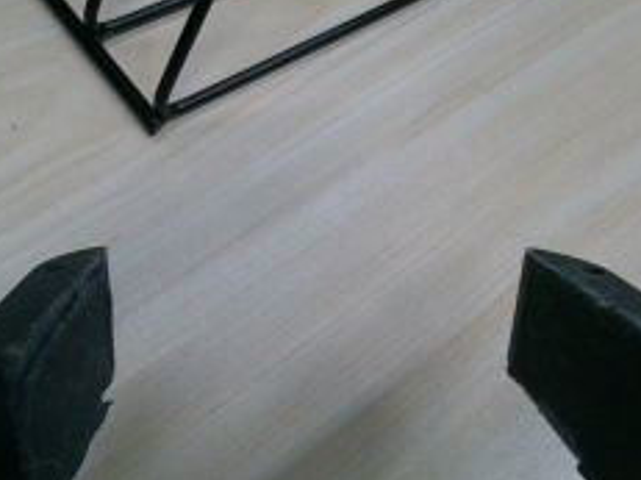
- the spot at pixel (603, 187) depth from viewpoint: 0.168 m
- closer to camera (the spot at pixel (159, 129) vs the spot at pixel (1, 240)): the spot at pixel (1, 240)
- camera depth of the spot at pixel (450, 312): 0.142 m
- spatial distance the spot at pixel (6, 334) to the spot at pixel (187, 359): 0.060 m
